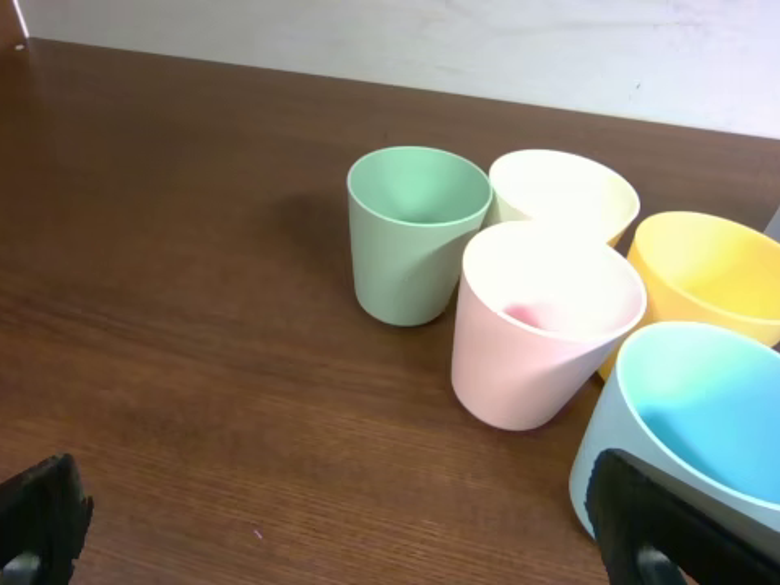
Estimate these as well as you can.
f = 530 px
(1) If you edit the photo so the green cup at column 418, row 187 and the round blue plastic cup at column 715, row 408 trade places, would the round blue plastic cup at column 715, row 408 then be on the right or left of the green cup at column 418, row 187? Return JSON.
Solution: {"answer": "left"}
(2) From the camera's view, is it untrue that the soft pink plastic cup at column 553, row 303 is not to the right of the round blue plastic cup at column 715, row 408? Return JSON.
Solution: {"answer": "no"}
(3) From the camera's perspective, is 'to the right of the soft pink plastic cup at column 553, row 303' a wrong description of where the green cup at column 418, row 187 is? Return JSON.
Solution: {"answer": "yes"}
